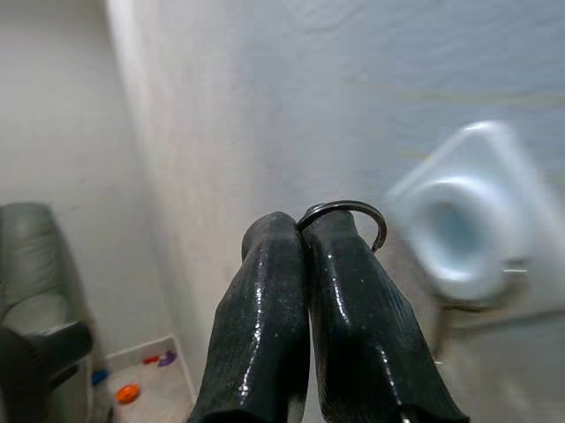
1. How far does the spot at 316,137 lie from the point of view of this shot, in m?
0.171 meters.
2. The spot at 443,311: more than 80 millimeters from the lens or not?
Yes.
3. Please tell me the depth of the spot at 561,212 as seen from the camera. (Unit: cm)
8.0 centimeters.
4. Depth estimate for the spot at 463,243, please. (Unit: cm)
9.8 centimeters.
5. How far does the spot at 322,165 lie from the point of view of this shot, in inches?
6.7 inches.
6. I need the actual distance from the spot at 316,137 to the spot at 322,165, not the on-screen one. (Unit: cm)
1.3 centimeters.
